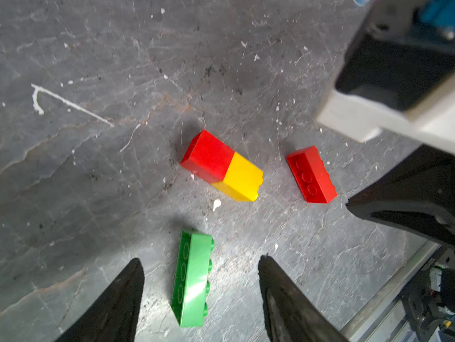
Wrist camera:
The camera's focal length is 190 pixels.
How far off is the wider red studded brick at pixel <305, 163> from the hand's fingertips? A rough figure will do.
Roughly 198 millimetres

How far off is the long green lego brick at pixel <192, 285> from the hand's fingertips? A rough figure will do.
Roughly 69 millimetres

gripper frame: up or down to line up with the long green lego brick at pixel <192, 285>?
Down

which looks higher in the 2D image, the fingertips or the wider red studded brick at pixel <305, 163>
The wider red studded brick at pixel <305, 163>

